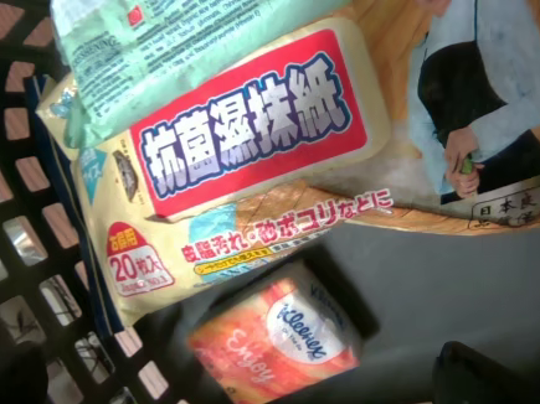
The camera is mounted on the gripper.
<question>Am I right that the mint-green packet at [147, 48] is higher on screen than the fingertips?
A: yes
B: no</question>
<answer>A</answer>
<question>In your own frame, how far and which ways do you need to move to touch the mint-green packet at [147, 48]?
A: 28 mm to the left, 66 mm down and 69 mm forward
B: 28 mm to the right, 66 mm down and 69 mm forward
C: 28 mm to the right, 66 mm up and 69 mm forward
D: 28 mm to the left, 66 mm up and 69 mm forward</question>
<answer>D</answer>
